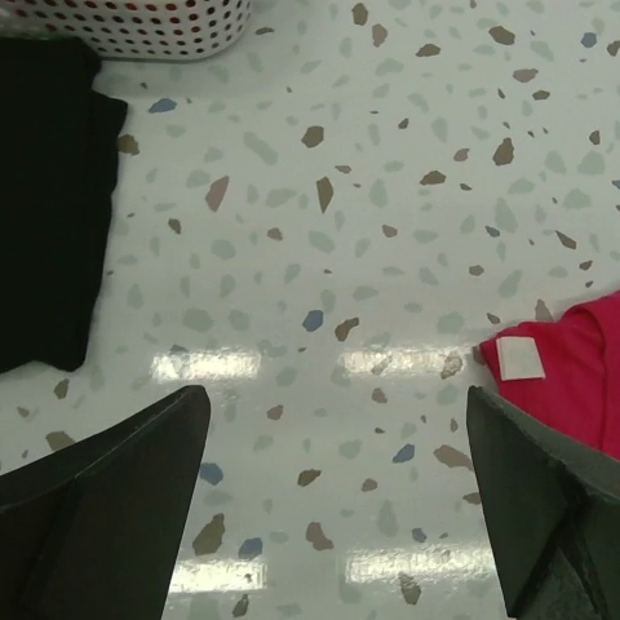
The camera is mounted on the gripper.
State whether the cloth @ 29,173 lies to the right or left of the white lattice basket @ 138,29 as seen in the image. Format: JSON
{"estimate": "left"}
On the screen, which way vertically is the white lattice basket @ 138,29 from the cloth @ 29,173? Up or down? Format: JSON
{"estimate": "up"}
